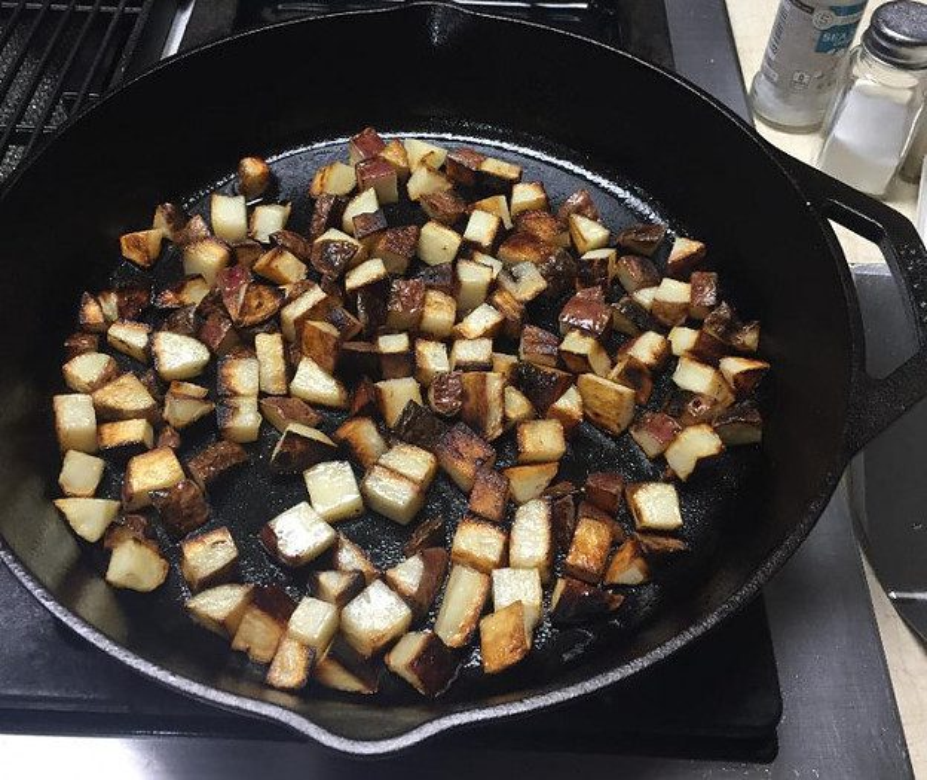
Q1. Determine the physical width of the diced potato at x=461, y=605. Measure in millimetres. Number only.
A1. 15

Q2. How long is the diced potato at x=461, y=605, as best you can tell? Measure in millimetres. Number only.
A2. 30

